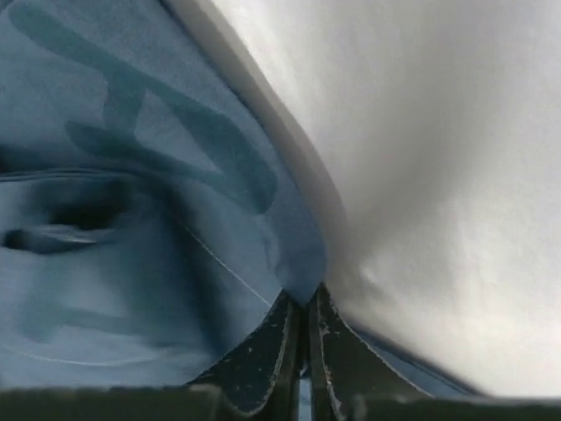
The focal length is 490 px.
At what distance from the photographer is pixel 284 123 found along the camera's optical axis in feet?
0.336

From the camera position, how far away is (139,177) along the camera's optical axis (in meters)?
0.137

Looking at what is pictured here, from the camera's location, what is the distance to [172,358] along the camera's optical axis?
6.64 inches

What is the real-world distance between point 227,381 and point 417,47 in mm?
64

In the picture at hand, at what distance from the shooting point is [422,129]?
0.300 ft

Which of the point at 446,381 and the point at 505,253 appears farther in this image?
the point at 446,381

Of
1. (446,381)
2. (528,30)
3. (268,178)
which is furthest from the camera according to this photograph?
(446,381)

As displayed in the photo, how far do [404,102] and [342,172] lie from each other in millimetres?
23

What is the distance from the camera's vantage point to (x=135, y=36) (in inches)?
4.09

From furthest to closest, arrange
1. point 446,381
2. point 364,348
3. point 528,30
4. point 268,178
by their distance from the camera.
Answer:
point 446,381 > point 268,178 > point 364,348 > point 528,30

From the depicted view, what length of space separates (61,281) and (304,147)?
98 mm

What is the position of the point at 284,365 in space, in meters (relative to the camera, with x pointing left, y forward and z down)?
(-0.001, 0.087, 0.028)

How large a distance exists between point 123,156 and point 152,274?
3.8 cm

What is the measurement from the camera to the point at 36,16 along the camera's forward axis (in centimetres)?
11.0

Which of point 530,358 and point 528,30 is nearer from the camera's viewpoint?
point 528,30

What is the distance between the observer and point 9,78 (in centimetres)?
12.8

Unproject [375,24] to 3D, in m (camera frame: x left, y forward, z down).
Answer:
(-0.016, 0.081, -0.031)

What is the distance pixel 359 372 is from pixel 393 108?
0.159ft

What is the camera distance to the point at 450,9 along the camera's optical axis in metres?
0.075

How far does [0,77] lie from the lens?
0.421 feet

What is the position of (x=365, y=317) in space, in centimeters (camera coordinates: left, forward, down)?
(-2.6, 14.2, 3.2)

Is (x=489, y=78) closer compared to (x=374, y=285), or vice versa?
(x=489, y=78)
